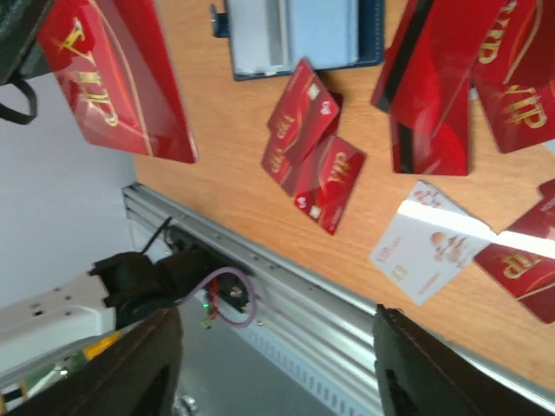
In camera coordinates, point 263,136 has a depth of 343 mm.
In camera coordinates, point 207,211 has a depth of 473 mm.
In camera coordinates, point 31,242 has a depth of 624 mm.
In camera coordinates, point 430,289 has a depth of 251 mm.
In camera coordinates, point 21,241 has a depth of 611 mm.
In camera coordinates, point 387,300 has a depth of 285 mm.
